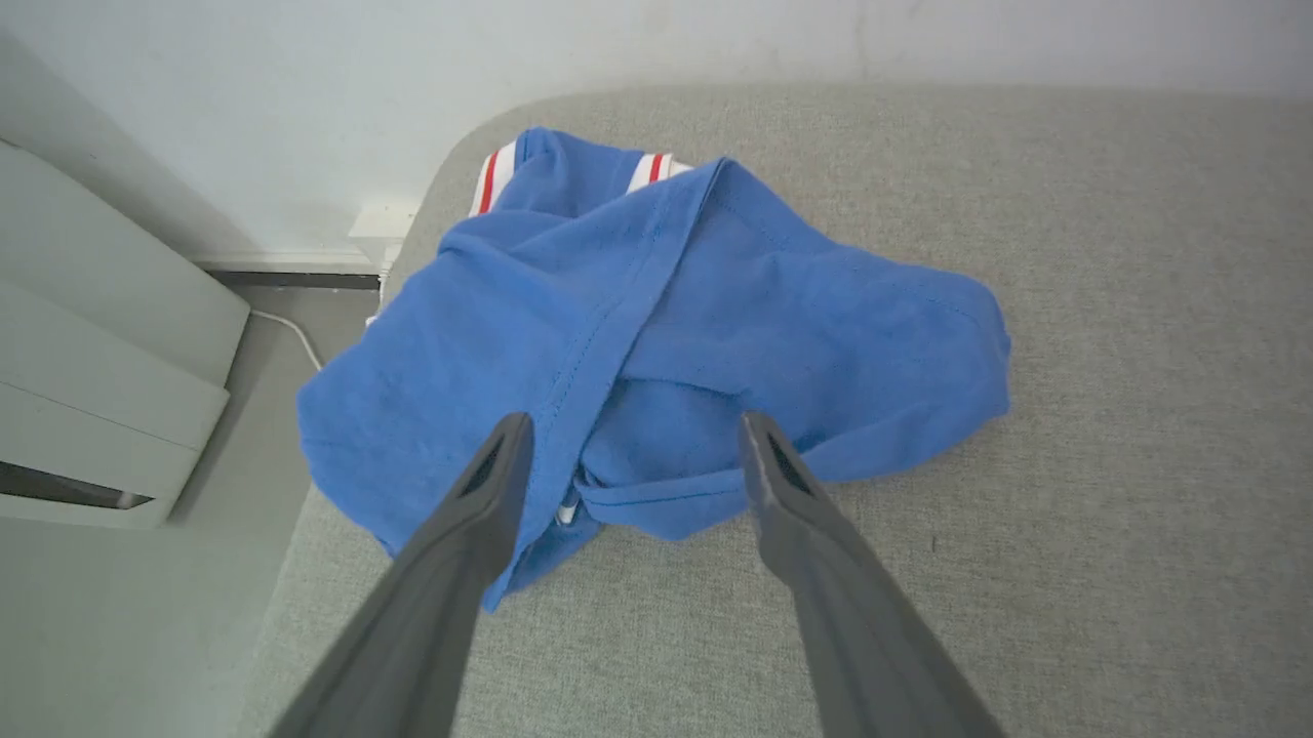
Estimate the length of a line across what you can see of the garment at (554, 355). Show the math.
Physical size ~ 22.4 cm
Opposite edges: (300, 443), (860, 250)
Apparent size = sqrt((860 - 300)**2 + (443 - 250)**2) = 592 px
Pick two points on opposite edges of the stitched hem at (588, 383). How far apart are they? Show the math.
Physical size ~ 1.7 cm
Opposite edges: (562, 371), (608, 393)
Apparent size = sqrt((608 - 562)**2 + (393 - 371)**2) = 51 px
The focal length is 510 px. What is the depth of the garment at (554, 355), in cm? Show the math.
Depth = focal length * physical size / apparent size = 510 * 22.4 / 592 = 19.3 cm
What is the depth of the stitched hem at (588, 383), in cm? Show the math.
Depth = focal length * physical size / apparent size = 510 * 1.7 / 51 = 17.0 cm
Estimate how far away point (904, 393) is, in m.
0.18
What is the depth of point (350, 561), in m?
0.20
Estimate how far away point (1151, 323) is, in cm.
19.3
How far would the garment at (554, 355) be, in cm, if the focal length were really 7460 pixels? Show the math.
Depth = focal length * physical size / apparent size = 7460 * 22.4 / 592 = 282.3 cm
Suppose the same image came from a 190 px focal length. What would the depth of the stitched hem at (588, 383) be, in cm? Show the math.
Depth = focal length * physical size / apparent size = 190 * 1.7 / 51 = 6.3 cm
